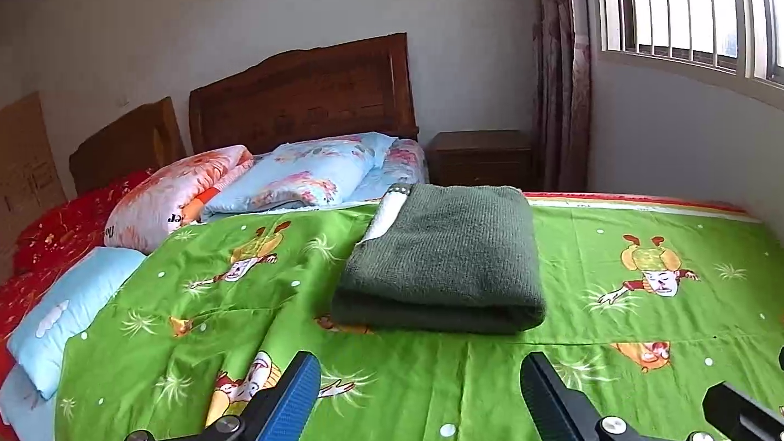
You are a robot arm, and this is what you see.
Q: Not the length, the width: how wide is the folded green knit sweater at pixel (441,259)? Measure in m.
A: The real-world width of the folded green knit sweater at pixel (441,259) is close to 0.199 m.
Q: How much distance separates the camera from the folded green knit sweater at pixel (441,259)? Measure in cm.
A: The z-distance from the camera to the folded green knit sweater at pixel (441,259) is 34.1 cm.
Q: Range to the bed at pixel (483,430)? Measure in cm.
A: The range from the camera to the bed at pixel (483,430) is 23.5 cm.
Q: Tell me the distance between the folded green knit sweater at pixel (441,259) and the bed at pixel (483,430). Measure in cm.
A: The 3D distance between the folded green knit sweater at pixel (441,259) and the bed at pixel (483,430) comes to 17.2 cm.
